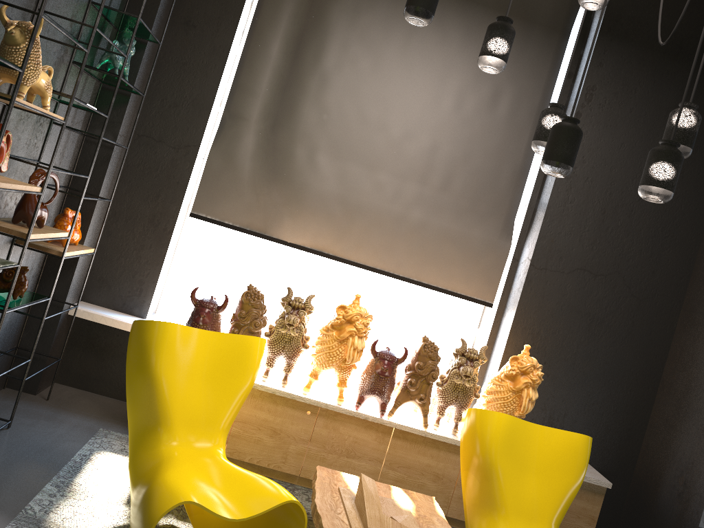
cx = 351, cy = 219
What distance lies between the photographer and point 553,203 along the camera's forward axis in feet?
13.3

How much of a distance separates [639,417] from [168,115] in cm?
378

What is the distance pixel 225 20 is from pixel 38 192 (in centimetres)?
193

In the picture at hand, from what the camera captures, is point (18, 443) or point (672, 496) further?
point (672, 496)

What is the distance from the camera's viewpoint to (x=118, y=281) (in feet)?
13.3

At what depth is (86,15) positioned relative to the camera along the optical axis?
10.6 ft

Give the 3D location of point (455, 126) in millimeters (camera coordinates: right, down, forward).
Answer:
(721, -649, 4238)

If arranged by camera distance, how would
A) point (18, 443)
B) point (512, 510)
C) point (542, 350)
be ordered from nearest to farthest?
point (512, 510) → point (18, 443) → point (542, 350)

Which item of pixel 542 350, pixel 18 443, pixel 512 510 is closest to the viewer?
pixel 512 510

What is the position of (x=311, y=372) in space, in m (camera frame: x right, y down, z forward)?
(-0.24, 0.90, 3.57)

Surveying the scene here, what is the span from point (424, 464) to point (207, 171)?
7.58 feet

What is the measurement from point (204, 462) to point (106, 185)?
196cm

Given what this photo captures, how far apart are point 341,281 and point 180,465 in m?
2.12

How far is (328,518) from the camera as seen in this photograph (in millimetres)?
2617

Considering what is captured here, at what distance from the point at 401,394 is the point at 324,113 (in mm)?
1902

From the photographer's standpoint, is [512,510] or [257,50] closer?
[512,510]

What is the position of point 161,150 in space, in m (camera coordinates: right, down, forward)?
(-1.27, -0.46, 4.06)

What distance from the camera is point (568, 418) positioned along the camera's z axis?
160 inches

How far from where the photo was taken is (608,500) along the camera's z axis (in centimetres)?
410

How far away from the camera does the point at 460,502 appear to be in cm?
361

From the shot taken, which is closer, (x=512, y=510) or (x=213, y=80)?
(x=512, y=510)

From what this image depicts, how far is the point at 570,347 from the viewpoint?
408 cm

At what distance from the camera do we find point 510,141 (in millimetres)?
4269
